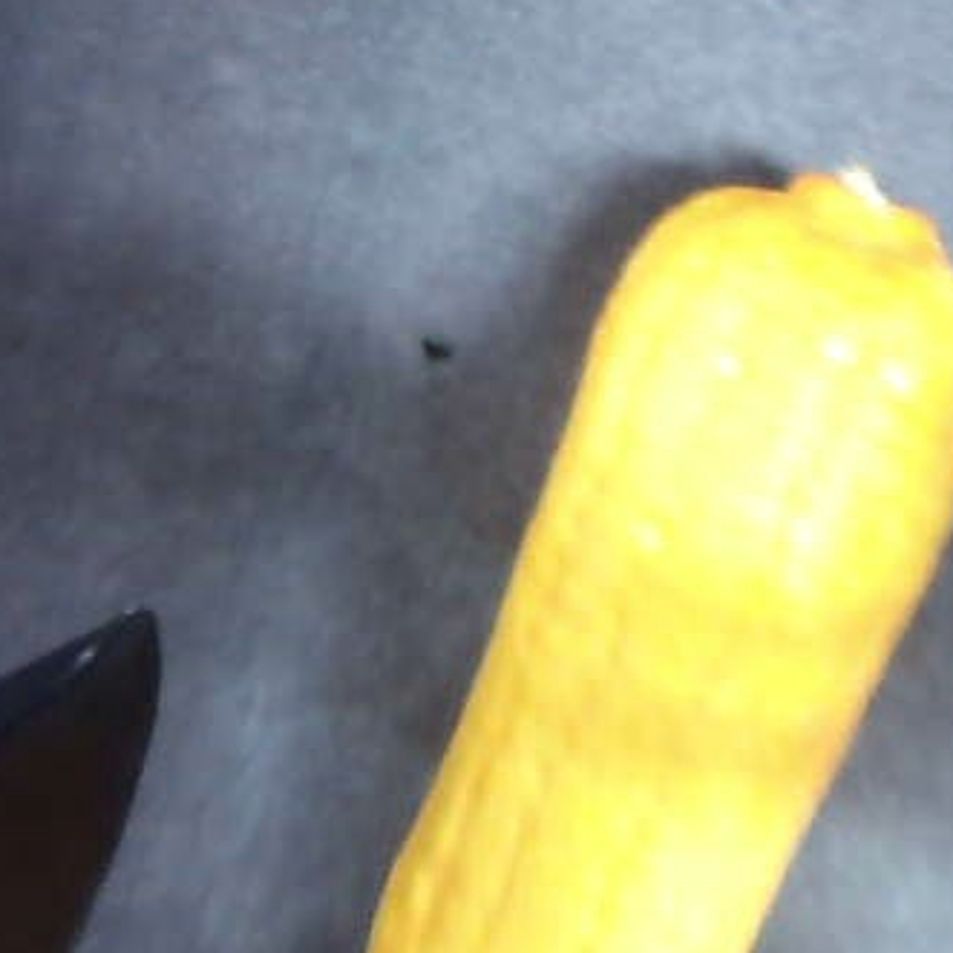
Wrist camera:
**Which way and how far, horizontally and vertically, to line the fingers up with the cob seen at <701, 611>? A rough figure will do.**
right 9 millimeters; up 8 millimeters

